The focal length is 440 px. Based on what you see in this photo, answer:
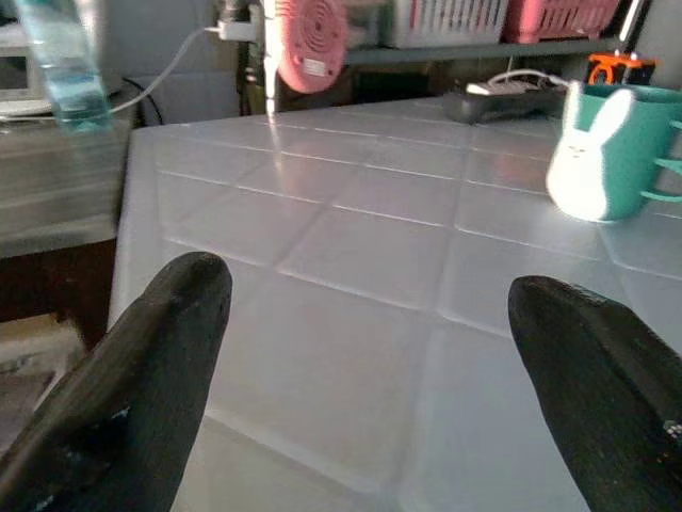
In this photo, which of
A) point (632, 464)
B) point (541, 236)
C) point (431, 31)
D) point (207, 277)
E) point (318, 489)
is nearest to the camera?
point (632, 464)

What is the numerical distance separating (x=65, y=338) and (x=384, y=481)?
0.381 meters

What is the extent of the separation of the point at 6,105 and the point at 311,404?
67.5cm

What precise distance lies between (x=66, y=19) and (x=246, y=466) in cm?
59.3

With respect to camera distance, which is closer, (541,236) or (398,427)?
(398,427)

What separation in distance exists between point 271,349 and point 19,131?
1.954 ft

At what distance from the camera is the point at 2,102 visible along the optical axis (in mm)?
598

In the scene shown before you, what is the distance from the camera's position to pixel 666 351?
66 mm

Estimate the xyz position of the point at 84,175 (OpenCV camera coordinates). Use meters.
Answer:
(-0.267, -0.083, 0.443)

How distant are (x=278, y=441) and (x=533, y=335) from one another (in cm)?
11.6

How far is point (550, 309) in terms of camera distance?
8.5cm

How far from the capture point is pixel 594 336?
2.80 inches

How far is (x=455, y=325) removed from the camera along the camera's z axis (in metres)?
0.228

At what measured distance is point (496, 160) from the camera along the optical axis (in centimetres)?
46.3

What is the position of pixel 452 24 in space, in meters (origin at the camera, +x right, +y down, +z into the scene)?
(0.183, -0.386, 0.710)

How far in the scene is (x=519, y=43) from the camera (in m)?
0.786

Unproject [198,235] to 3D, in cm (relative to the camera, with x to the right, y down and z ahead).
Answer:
(-10.8, -1.6, 32.4)

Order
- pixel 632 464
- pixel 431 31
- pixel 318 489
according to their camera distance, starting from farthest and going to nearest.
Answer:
pixel 431 31 > pixel 318 489 > pixel 632 464

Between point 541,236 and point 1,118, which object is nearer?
point 541,236

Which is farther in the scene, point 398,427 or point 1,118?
point 1,118

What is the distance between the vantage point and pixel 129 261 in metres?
0.292

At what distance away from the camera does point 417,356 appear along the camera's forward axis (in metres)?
0.208

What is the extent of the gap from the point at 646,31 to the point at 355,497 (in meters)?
1.075
